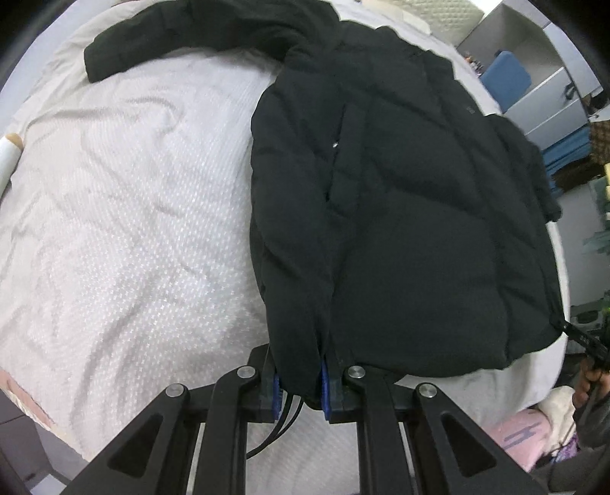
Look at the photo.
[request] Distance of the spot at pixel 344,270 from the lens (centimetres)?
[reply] about 18.0 cm
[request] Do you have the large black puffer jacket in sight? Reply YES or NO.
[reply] YES
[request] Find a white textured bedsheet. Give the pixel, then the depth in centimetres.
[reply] 126,236, 17.9 cm
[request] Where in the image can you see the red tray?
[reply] This image doesn't seem to have a red tray in it.
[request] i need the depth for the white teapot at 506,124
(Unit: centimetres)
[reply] I can't see the white teapot here.
